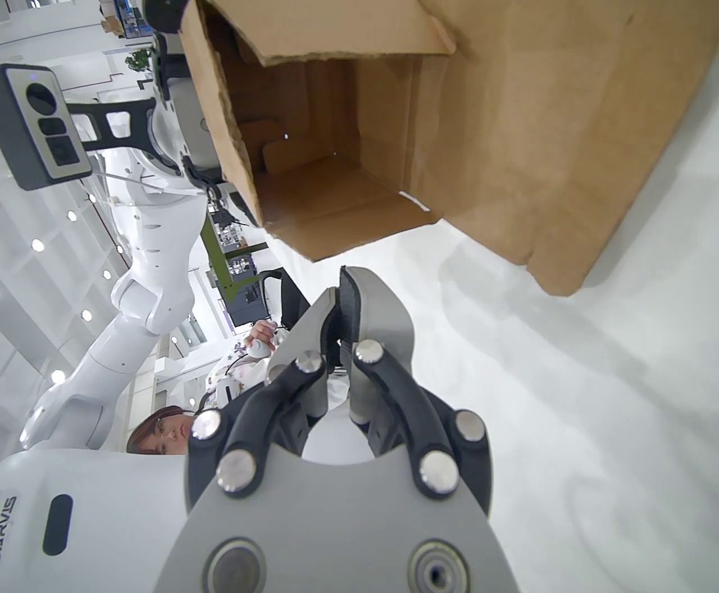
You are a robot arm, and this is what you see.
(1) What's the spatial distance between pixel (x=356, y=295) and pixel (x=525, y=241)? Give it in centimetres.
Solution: Just about 6.1 cm.
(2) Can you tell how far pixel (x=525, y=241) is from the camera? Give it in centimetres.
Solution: It's 8.9 cm away.
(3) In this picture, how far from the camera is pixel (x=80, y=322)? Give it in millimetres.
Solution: Looks like 4312 mm.
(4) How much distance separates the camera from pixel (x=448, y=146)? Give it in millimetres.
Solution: 106 mm from the camera.
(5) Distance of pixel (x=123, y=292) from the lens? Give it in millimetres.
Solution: Its depth is about 421 mm.
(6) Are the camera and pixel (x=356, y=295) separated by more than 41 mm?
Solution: yes
